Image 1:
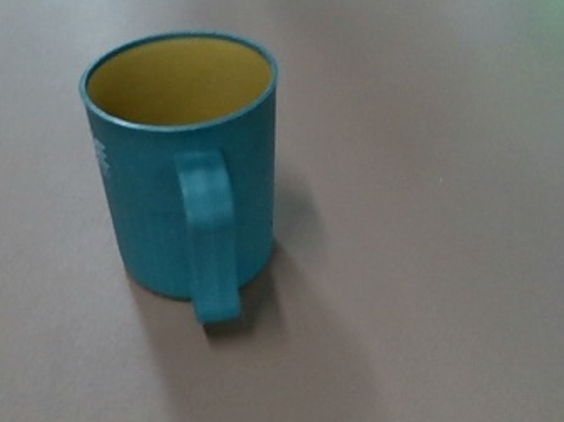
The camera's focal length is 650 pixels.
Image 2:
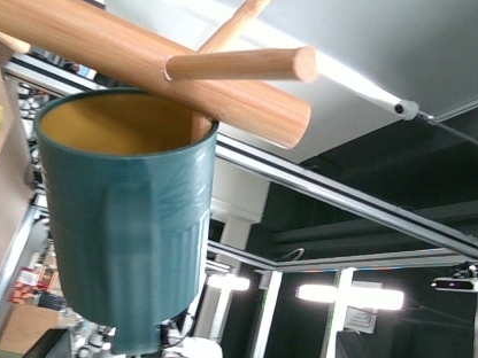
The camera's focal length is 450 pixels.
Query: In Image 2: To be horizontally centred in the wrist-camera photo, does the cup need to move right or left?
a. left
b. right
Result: b
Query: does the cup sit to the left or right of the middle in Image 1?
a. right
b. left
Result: b
